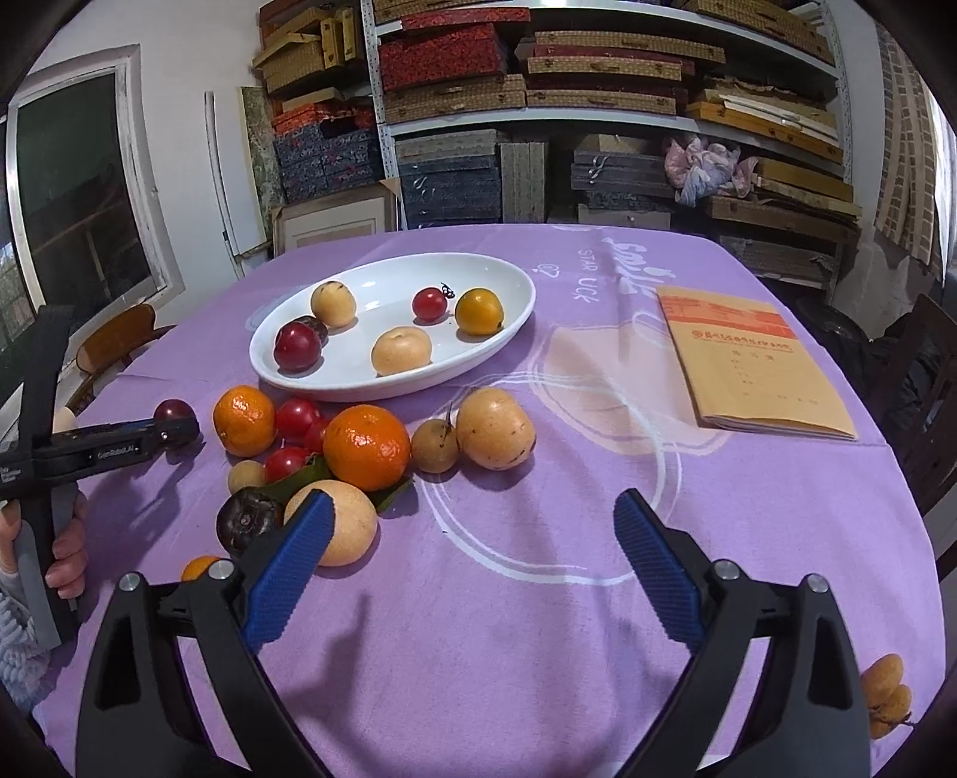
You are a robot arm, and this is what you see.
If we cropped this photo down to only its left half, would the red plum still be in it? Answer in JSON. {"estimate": "yes"}
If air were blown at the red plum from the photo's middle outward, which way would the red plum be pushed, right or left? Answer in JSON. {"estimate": "left"}
